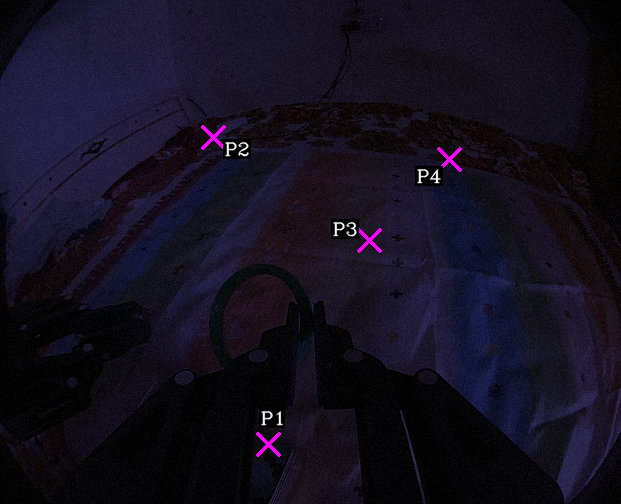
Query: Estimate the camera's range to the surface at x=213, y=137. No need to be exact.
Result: 86cm
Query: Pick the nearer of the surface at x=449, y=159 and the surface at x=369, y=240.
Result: The surface at x=369, y=240
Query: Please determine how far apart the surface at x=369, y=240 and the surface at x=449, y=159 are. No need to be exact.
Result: 48cm
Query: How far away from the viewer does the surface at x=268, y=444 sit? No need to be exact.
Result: 17cm
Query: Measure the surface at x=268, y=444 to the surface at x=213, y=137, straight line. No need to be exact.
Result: 102cm
